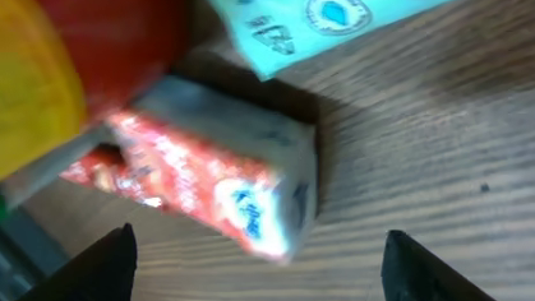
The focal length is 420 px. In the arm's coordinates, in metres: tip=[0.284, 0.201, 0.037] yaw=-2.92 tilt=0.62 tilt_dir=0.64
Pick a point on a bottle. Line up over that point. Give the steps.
Bottle: at (21, 21)
Spot straight below the gripper: (346, 127)
Offset right in the picture ≈ -0.059 m
Offset up in the picture ≈ 0.043 m
Picture right, in the arm's axes = (cos(yaw), sin(yaw)) = (cos(-2.92), sin(-2.92)) = (-0.976, -0.220)
Picture up, in the arm's axes = (-sin(yaw), cos(yaw)) = (0.220, -0.976)
Move = offset right · picture right + offset up · picture up = -0.059 · (-0.976, -0.220) + 0.043 · (0.220, -0.976) = (0.067, -0.029) m
Goal = tip + move = (0.284, 0.201) + (0.067, -0.029) = (0.351, 0.172) m
Distance to move = √(0.067² + (-0.029)²) = 0.073 m
Lined up before moving (within 0.02 m)? 0.073 ≥ 0.02, so no
